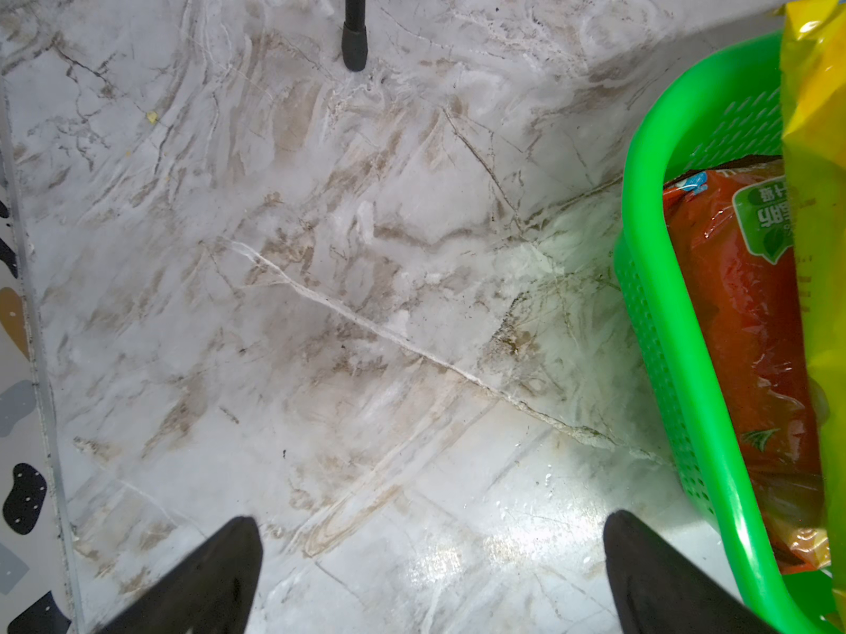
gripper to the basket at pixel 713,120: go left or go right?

right

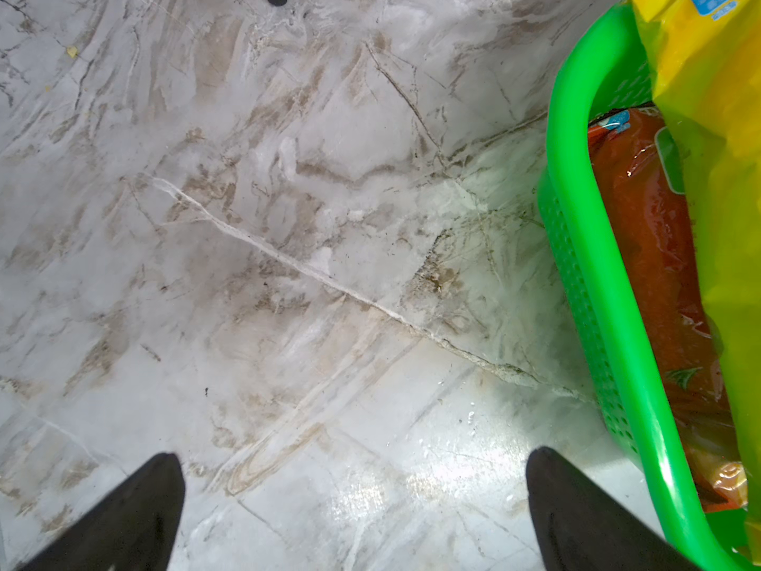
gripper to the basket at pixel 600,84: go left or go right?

right

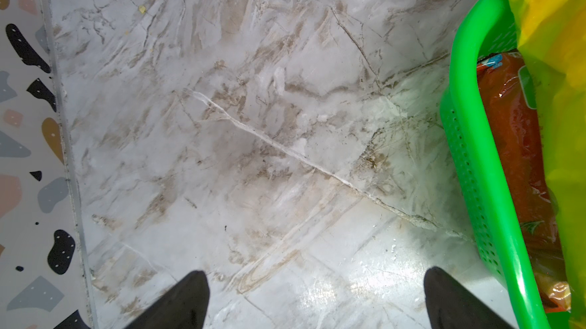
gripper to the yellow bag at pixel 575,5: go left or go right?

right

